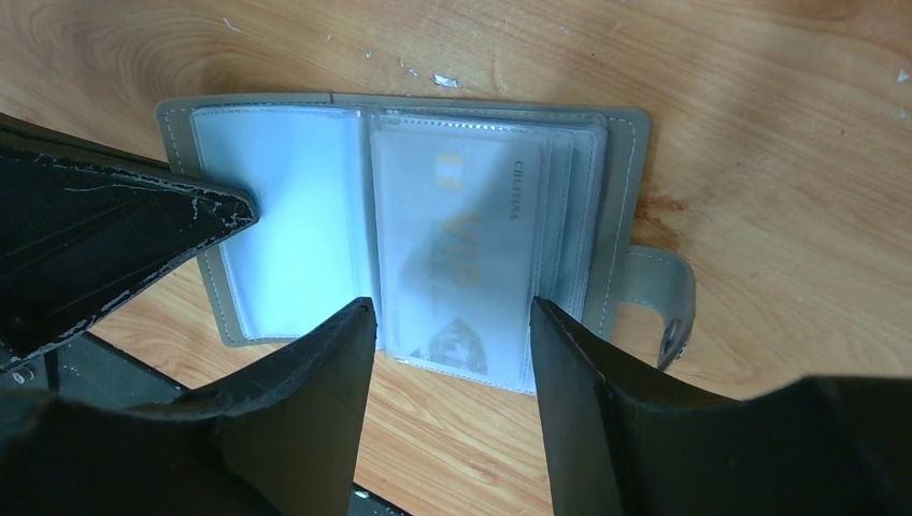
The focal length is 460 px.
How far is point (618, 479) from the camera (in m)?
0.07
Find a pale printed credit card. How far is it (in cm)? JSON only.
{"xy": [454, 180], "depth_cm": 14.2}
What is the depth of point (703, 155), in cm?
13.0
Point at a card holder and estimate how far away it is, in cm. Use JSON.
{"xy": [371, 176], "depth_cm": 15.6}
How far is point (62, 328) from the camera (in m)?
0.14
